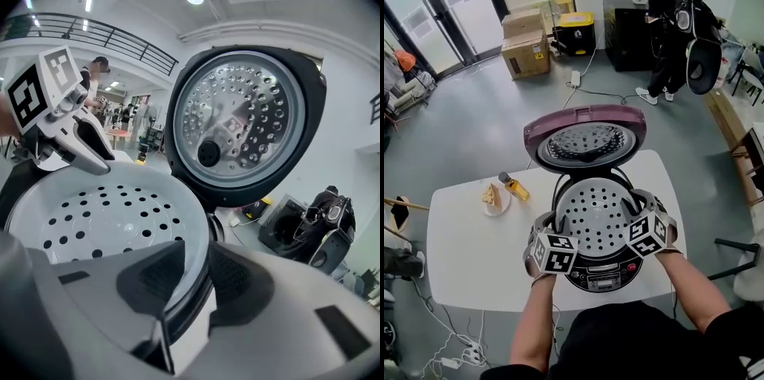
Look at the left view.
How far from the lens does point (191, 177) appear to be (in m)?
0.203

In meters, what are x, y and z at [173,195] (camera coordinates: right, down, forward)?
(-0.024, 0.008, 0.161)

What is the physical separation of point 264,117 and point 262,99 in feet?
0.087

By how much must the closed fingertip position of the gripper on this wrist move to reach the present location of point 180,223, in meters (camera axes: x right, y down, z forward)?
(-0.014, -0.007, 0.036)

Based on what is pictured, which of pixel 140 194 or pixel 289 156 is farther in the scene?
pixel 140 194

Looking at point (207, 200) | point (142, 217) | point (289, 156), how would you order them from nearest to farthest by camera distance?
point (289, 156)
point (142, 217)
point (207, 200)

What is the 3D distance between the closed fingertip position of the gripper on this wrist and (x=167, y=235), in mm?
42

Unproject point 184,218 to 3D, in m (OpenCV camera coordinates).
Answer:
(-0.008, 0.038, 0.145)

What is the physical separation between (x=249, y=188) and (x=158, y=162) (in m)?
3.087

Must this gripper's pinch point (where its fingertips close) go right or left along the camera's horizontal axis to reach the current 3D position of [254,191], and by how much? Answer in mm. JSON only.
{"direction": "right", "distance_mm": 83}

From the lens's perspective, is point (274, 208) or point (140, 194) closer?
point (140, 194)

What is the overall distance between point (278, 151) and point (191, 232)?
5.78 inches

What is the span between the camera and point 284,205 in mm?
1304

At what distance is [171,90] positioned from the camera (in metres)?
3.309

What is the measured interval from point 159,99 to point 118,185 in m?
5.261

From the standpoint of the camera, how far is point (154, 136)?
384.7 centimetres

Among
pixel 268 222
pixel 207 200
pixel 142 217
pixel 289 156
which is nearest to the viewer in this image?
pixel 289 156

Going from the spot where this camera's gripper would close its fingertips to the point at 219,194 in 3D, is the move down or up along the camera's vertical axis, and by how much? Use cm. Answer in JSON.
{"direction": "up", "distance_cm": 4.4}

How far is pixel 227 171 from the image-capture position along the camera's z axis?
16.5 centimetres

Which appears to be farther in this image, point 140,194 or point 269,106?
point 140,194

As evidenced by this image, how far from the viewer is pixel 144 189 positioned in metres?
0.177

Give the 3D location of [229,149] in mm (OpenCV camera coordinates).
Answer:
(59, -62, 159)

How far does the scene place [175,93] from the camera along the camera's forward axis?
0.611 feet

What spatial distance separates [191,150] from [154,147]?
424.9cm

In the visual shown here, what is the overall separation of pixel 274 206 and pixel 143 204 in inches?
95.25

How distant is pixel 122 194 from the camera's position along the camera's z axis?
173 millimetres

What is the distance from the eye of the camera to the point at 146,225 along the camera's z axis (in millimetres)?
141
